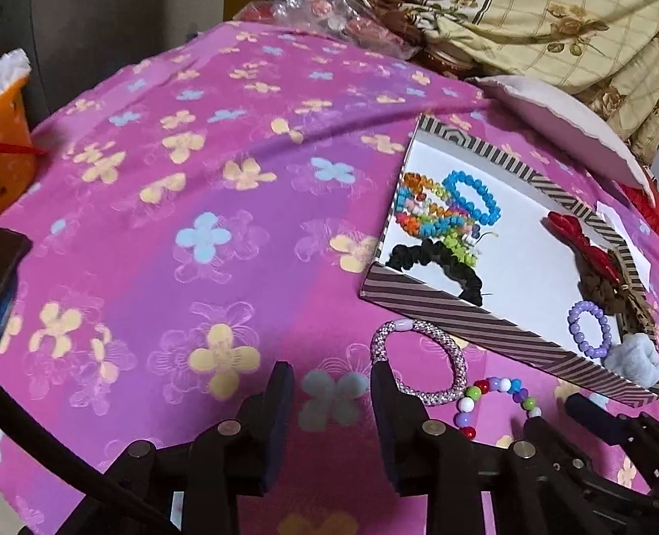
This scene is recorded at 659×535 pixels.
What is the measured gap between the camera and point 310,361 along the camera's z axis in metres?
0.162

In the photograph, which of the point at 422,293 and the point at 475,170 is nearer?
the point at 422,293

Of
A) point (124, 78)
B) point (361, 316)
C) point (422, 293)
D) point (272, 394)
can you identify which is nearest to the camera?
point (272, 394)

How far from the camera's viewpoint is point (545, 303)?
218 millimetres

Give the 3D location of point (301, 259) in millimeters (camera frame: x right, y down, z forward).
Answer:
(-18, -5, 201)

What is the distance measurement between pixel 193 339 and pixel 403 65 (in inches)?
25.60

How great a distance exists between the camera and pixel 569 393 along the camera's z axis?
173mm

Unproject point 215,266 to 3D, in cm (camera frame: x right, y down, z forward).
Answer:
(-7.3, -0.1, 18.7)

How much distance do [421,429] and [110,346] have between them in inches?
6.77

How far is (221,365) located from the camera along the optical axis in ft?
0.499

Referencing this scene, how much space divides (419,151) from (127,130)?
1.089ft

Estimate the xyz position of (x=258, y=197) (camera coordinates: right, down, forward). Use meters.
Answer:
(-0.055, -0.055, 0.227)

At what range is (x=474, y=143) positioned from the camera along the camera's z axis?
292mm

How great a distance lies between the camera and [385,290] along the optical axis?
0.571ft

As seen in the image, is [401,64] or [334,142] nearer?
[334,142]

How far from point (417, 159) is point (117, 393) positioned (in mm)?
323

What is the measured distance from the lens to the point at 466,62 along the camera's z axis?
2.087 feet

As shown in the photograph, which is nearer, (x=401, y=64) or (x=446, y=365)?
(x=446, y=365)

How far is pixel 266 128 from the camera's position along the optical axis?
26.5 cm

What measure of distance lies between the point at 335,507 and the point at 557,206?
385mm

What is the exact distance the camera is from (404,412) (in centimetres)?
8.3

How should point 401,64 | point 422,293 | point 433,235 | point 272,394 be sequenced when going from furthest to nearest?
1. point 401,64
2. point 433,235
3. point 422,293
4. point 272,394

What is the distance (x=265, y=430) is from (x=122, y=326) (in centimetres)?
13.3
